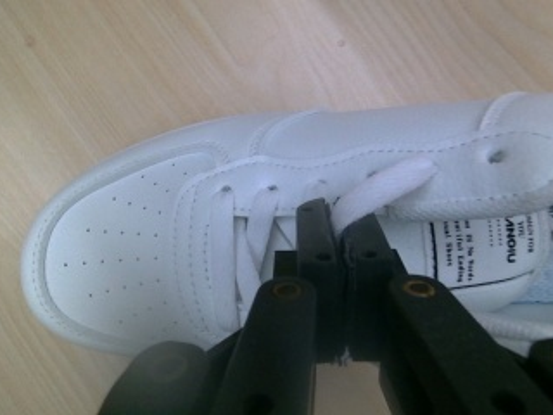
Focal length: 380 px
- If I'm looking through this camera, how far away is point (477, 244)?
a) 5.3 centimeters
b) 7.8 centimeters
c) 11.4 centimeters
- c
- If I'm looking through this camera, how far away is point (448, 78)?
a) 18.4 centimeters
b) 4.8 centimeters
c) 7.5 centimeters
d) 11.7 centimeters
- a
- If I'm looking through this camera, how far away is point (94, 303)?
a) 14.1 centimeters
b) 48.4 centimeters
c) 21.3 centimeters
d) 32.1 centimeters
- a
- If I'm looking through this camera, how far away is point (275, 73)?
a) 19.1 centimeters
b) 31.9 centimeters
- a
